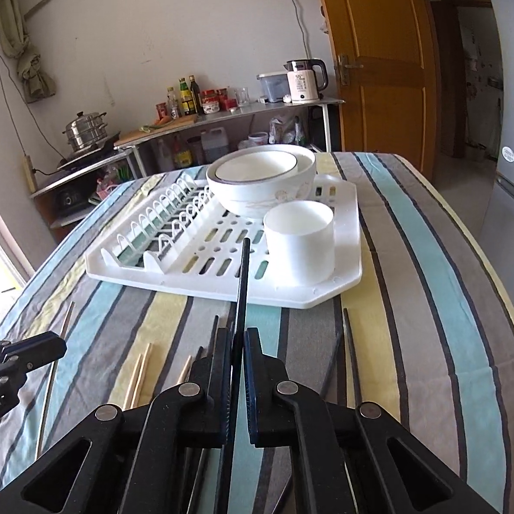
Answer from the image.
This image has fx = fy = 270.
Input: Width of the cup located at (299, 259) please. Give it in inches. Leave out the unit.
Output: 2.5
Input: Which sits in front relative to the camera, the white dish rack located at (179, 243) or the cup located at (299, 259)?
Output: cup
